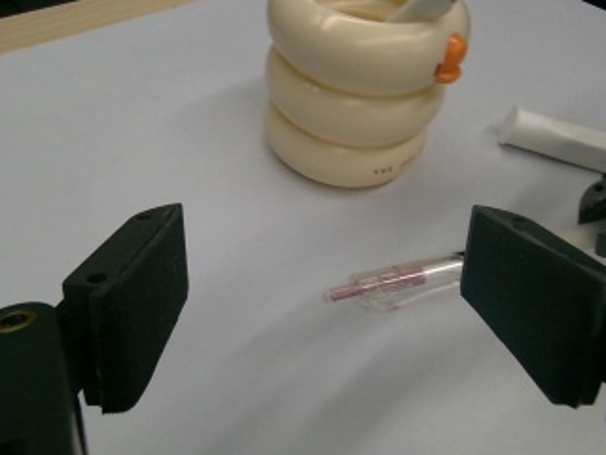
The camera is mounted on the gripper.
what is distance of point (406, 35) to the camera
About 17.8 cm
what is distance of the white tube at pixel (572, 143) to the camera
About 27.1 cm
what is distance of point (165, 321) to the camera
About 9.0 cm
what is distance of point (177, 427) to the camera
About 16.2 cm
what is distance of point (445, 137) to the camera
About 29.1 cm
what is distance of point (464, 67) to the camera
About 35.2 cm
